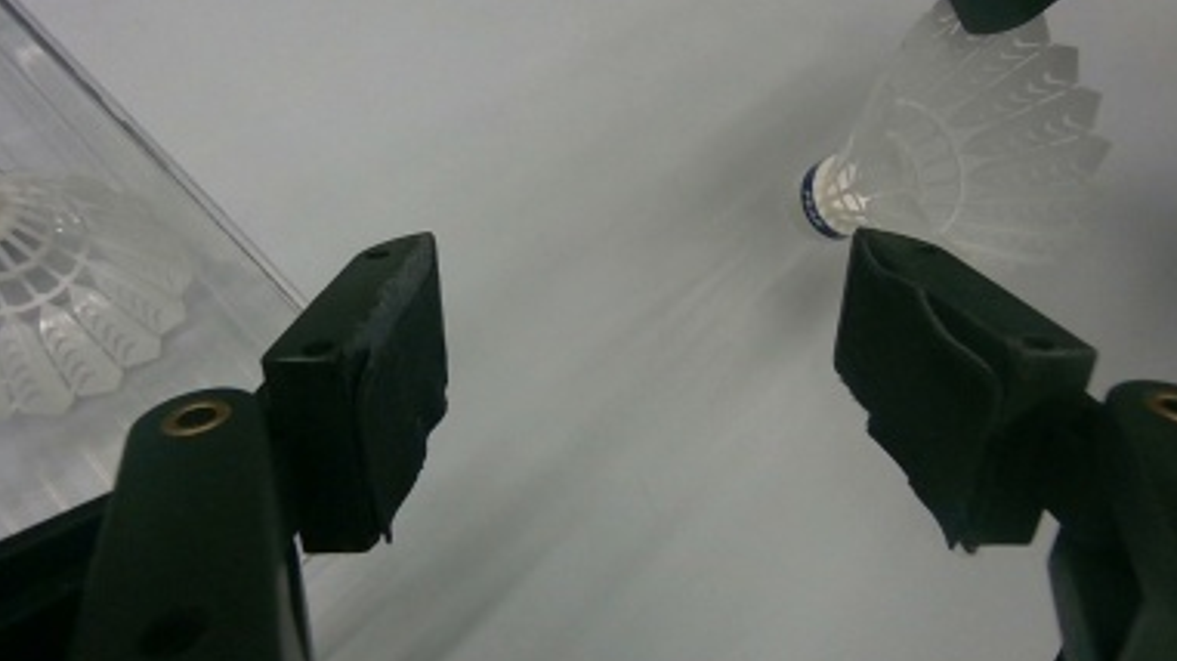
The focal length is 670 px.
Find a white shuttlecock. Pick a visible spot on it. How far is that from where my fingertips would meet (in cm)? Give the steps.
Where the fingertips would meet: at (626, 276), depth ≈ 10.8 cm
White shuttlecock: at (66, 270), depth ≈ 18.7 cm
Ahead = object depth - fingertip depth = 18.7 - 10.8 = 7.9 cm
Right of the fingertips ≈ -15.4 cm
Down from the fingertips ≈ -0.5 cm
Straight-line distance = √(ahead² + right² + down²) = √(7.9² + (-15.4)² + (-0.5)²) = 17.3 cm
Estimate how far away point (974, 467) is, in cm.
7.7
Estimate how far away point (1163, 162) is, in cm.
31.2
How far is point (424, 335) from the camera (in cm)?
9.7
